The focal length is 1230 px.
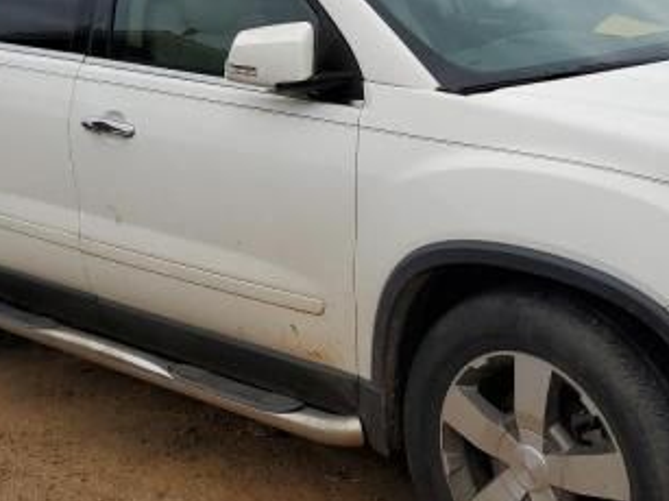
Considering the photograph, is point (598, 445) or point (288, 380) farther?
point (288, 380)

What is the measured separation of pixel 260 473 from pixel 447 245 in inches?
57.3

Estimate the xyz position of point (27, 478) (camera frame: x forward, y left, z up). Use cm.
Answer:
(416, 99, -74)

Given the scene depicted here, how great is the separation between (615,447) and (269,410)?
44.0 inches

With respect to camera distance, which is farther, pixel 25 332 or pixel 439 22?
pixel 25 332

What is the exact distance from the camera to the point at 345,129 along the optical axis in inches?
124

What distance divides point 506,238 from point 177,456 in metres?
1.86

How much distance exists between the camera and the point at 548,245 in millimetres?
2696

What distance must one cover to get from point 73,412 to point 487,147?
240cm

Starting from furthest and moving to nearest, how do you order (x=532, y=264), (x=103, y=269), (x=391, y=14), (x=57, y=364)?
(x=57, y=364) > (x=103, y=269) > (x=391, y=14) > (x=532, y=264)

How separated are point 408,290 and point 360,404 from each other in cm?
41

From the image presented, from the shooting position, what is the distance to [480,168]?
2.85 m

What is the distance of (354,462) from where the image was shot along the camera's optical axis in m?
4.07

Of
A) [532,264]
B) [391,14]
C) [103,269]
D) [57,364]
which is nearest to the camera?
[532,264]

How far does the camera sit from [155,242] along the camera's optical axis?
145 inches

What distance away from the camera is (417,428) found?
313 centimetres

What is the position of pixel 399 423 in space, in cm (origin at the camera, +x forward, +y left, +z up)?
(327, -17, -46)

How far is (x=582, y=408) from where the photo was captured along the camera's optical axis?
282 centimetres

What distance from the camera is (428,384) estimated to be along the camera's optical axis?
305 centimetres

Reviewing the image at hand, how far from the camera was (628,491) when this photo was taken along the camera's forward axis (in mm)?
2676

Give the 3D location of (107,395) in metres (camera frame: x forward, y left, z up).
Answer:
(4.83, 0.86, -0.55)

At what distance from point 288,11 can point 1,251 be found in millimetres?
1564
